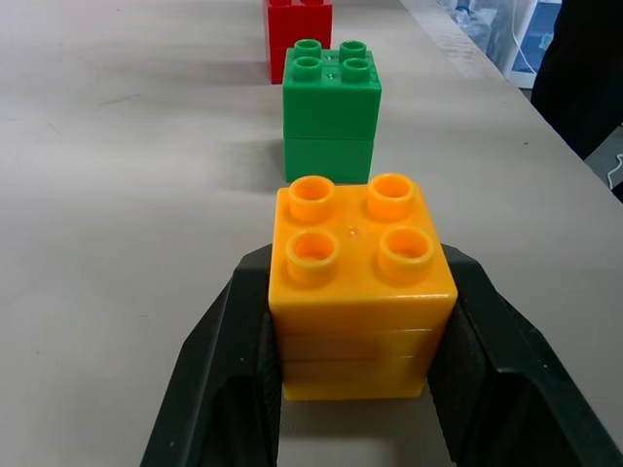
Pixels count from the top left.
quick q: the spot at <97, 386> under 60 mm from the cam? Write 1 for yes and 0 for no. 0
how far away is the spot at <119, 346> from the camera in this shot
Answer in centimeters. 9.0
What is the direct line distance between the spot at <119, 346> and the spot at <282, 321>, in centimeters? 4.7
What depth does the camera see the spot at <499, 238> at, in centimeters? 11.8
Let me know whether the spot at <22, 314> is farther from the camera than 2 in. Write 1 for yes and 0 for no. 1
